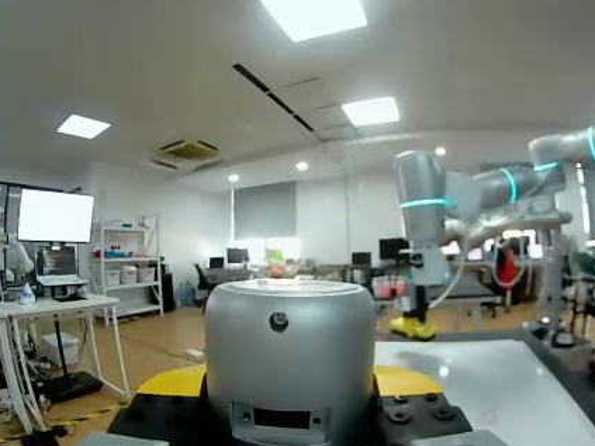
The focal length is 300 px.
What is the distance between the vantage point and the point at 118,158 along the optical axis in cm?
410.9

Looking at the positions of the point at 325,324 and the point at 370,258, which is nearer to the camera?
the point at 325,324

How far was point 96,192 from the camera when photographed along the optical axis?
13.139 feet

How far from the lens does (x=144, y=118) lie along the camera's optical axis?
119.95 inches

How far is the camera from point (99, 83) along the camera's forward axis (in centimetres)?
217.0

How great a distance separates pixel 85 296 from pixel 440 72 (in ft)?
11.525

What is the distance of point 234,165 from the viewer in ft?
15.869

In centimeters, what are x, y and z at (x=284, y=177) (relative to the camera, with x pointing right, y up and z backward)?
(-23.3, 83.6, -548.8)

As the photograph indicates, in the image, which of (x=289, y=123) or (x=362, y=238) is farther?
(x=362, y=238)

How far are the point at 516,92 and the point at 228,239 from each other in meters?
5.609

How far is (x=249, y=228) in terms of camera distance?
5721 mm

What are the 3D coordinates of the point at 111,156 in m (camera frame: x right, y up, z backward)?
(-2.919, 1.085, -3.976)

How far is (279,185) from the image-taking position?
221.27 inches

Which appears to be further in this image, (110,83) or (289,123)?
(289,123)

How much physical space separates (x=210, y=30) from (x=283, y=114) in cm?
161.4

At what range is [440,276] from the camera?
55.8 cm

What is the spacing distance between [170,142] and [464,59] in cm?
376.3

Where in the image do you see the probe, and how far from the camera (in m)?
[289,386], 0.067 m
